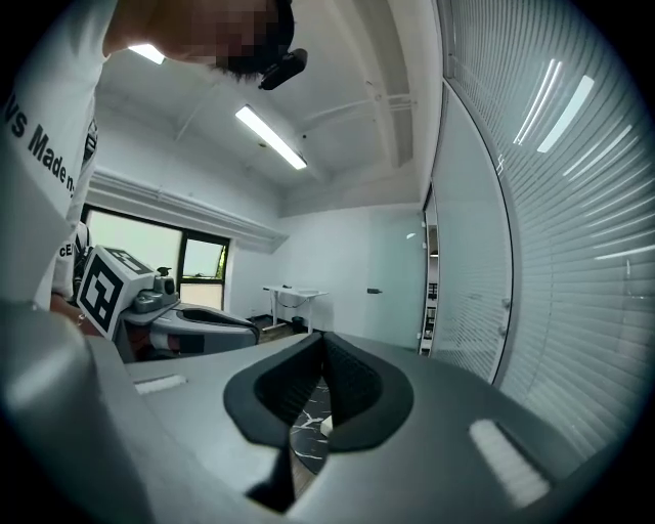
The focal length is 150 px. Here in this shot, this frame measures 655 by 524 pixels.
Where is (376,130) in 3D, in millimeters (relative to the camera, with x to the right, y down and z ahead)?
(835, -2051, 2073)

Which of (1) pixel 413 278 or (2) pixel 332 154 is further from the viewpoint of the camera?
(2) pixel 332 154

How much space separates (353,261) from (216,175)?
9.607 feet

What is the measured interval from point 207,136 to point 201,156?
373 mm

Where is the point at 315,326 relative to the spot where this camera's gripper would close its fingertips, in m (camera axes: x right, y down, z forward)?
(-0.179, 1.357, 2.785)

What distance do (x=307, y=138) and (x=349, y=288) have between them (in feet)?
8.915

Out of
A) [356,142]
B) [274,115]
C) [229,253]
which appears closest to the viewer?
[274,115]

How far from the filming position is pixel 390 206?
2.551 m

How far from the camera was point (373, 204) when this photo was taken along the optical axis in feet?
9.042

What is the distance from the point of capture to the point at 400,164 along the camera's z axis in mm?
2619

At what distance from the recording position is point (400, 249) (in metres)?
2.351

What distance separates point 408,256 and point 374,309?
1021 millimetres

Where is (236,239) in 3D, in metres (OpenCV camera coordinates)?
(-1.771, -0.312, 2.867)

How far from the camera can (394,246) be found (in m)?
2.401

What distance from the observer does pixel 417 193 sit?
242.6cm

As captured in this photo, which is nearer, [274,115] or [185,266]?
[274,115]

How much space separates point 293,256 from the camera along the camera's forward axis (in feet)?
11.024

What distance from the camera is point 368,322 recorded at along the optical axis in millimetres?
2394

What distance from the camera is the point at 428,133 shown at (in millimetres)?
1146

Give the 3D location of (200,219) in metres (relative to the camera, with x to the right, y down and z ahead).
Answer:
(-2.095, -0.603, 2.157)

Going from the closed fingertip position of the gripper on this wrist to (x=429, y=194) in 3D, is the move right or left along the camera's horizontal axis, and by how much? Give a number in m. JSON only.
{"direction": "right", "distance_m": 1.450}

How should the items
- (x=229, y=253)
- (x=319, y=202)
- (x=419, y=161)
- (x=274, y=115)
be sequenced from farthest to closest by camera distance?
1. (x=319, y=202)
2. (x=229, y=253)
3. (x=419, y=161)
4. (x=274, y=115)

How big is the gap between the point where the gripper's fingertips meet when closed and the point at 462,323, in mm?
1107

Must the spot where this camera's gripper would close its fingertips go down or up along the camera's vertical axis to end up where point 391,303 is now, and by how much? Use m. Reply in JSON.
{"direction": "down", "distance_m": 0.703}

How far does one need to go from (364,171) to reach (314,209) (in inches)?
52.65

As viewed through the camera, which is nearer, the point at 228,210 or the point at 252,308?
the point at 228,210

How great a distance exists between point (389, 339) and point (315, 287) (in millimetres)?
1616
